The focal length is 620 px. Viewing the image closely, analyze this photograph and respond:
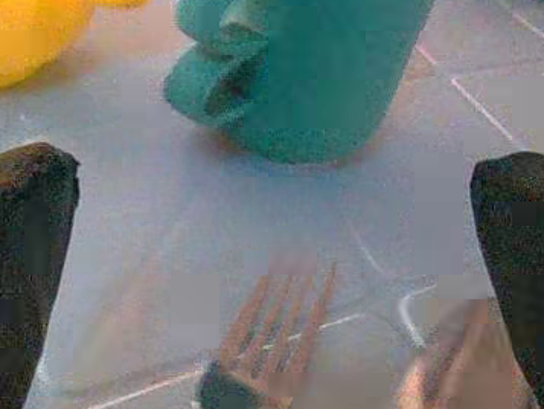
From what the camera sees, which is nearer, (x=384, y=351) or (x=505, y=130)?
(x=384, y=351)

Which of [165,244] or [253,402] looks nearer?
[253,402]

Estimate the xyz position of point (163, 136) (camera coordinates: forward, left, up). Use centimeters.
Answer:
(22.8, 4.1, 2.6)

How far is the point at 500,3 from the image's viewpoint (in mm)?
421

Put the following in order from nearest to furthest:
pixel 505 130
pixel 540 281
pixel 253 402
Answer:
pixel 540 281
pixel 253 402
pixel 505 130

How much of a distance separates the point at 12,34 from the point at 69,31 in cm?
2.4

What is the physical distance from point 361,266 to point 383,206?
0.111ft

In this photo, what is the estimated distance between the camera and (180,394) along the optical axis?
154 millimetres

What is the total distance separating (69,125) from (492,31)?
274 millimetres

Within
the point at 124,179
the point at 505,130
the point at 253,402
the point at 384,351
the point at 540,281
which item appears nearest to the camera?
the point at 540,281

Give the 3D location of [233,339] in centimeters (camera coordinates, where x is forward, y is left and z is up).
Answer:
(16.9, 1.0, -3.6)

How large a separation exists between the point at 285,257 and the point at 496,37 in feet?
0.82

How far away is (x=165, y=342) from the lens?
16.3 cm

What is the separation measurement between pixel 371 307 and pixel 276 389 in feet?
0.14

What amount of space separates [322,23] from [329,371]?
0.318 ft

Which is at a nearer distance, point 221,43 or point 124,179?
point 221,43

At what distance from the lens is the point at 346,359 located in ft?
0.57

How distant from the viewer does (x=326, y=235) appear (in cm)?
20.8

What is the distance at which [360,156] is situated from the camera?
9.70 inches

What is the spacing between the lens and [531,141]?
0.29 meters

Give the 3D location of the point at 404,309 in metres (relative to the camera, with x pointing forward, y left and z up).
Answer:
(0.193, -0.039, -0.031)

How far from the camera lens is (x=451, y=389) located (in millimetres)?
152

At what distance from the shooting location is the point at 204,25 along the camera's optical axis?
0.536 ft
